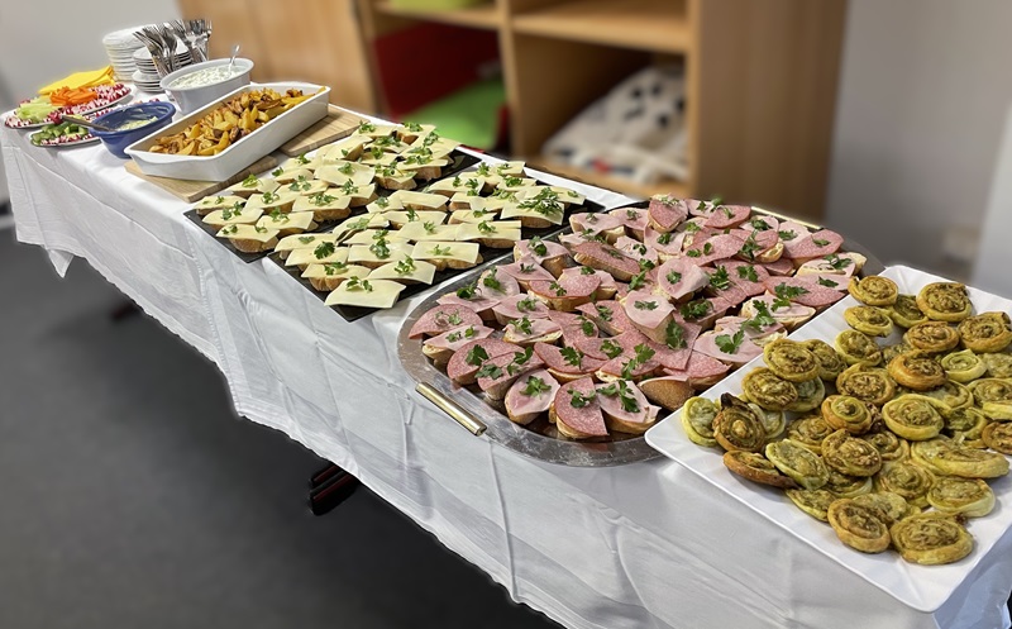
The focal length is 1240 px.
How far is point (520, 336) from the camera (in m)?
1.58
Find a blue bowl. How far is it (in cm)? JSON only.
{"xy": [132, 115], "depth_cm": 227.4}
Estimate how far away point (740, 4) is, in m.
2.48
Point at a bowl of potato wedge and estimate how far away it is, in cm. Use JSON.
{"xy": [232, 130], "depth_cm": 208.7}
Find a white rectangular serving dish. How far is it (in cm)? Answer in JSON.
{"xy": [240, 147], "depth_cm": 205.2}
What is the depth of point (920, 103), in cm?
263.5
